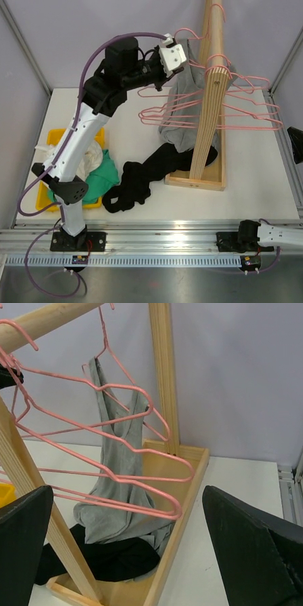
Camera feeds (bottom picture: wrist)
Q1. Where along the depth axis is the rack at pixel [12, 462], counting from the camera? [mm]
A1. 298 mm

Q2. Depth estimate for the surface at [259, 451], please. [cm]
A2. 88.3 cm

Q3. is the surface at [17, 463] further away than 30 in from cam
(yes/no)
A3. no

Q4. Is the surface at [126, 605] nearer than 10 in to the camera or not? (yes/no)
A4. no

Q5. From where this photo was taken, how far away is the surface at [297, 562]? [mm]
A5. 69 mm

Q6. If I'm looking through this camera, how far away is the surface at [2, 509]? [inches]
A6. 4.0 in

